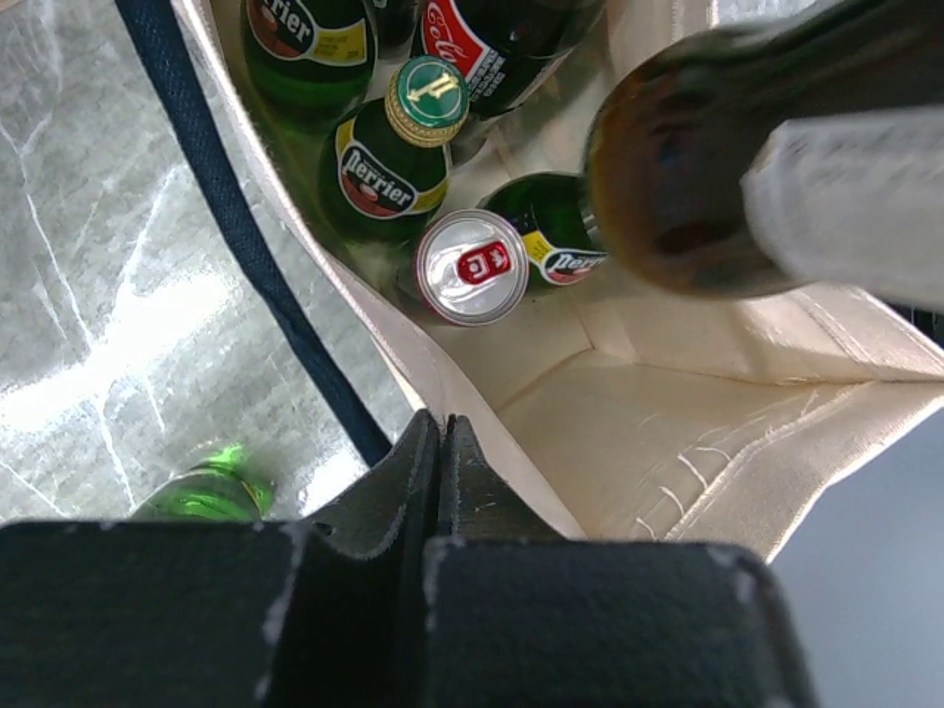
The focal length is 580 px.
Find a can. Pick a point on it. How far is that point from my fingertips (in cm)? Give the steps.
Where the fingertips would meet: pixel (447, 426), depth: about 14.9 cm
Can: pixel (466, 272), depth: about 25.5 cm
Forward = object depth - fingertip depth = 25.5 - 14.9 = 10.6 cm
Right of the fingertips: about 0.4 cm
Down from the fingertips: about -5.5 cm
Straight-line distance = sqrt(forward^2 + right^2 + down^2) = sqrt(10.6^2 + 0.4^2 + (-5.5)^2) = 11.9 cm
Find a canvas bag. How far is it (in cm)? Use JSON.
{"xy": [640, 413], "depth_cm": 26.3}
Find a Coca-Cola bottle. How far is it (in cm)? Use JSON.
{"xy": [506, 44], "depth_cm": 21.3}
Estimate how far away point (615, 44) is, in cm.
26.0
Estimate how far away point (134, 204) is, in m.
0.336
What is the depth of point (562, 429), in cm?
29.2
